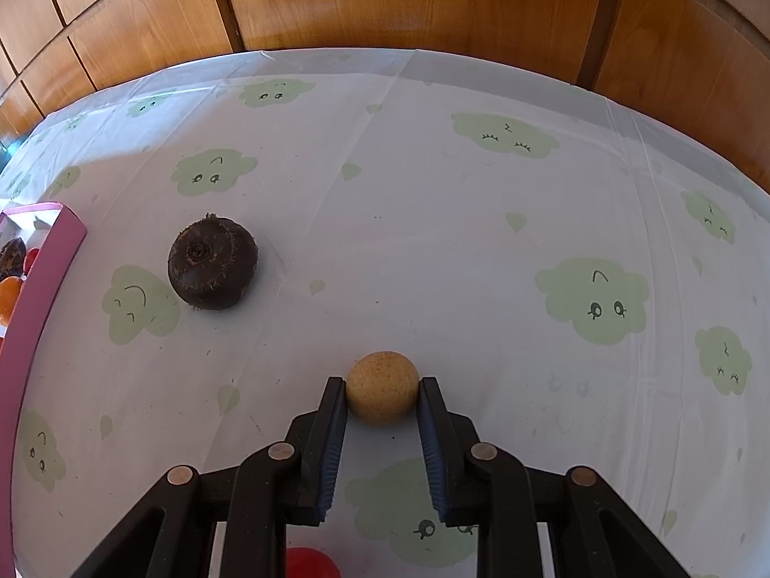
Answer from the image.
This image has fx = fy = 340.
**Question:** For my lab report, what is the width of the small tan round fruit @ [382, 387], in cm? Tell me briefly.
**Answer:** Probably around 2.5 centimeters.

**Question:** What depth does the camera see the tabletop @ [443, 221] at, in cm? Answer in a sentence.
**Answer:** I'd estimate 15.9 centimeters.

